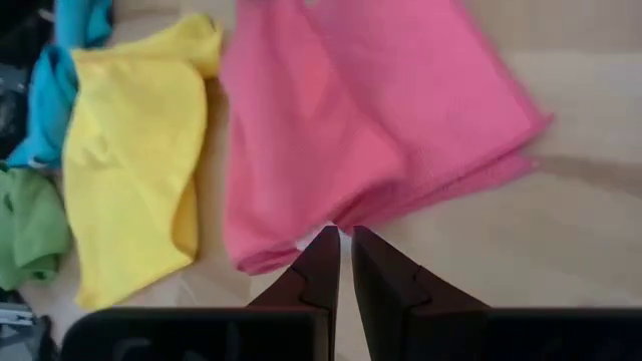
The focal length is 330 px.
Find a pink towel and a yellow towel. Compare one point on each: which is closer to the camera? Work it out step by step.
Pink towel: pixel (386, 118), depth ≈ 18.3 cm
Yellow towel: pixel (136, 128), depth ≈ 27.3 cm
Depths: 18.3 < 27.3
Answer: pink towel
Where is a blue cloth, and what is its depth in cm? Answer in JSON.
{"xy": [83, 24], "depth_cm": 35.1}
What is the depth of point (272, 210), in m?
0.18
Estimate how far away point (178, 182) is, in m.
0.26
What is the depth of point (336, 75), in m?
0.19
